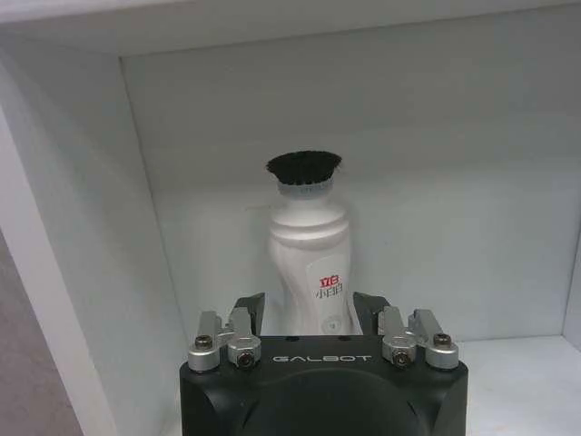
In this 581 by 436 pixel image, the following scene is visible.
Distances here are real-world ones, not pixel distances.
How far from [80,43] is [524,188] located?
0.842 feet

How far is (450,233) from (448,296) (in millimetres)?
46

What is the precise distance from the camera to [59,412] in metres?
0.287

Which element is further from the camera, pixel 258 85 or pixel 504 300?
pixel 504 300

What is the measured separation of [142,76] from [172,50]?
2.7cm

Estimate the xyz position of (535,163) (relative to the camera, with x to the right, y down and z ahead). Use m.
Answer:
(0.152, -0.037, 0.221)

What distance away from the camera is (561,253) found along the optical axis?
240 mm

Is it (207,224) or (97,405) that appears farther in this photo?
(207,224)

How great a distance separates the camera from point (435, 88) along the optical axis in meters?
0.209

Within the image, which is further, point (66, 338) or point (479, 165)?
point (479, 165)

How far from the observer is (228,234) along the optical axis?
23.8 centimetres

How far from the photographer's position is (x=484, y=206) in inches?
9.10

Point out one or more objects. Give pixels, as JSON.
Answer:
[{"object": "white black-capped bottle", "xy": [309, 253]}]

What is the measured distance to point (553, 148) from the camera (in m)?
0.218

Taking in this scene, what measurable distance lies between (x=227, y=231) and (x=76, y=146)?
0.103 metres

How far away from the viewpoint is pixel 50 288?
0.484ft

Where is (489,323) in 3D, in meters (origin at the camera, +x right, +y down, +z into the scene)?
(0.143, 0.074, 0.256)

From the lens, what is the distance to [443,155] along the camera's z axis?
22.1cm
